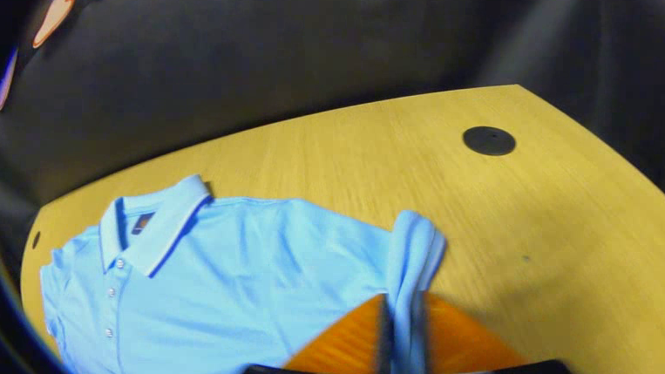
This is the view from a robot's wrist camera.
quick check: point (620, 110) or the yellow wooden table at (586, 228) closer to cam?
The yellow wooden table at (586, 228)
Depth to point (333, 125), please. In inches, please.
Around 11.4 in
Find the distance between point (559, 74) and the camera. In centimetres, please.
Around 33.4 cm
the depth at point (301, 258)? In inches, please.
Around 6.7 in
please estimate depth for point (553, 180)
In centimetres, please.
Around 16.2 cm
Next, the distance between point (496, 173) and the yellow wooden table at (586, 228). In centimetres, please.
Around 8.5 cm
